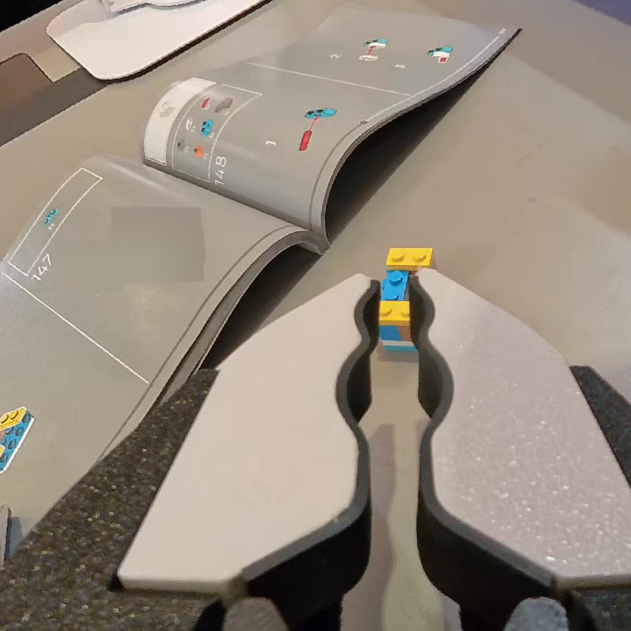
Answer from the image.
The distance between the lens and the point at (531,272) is 19.7 cm.
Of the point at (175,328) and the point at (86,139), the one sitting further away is the point at (86,139).
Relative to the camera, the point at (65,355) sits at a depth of 23.7 cm.
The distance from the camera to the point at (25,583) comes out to 6.9 cm.
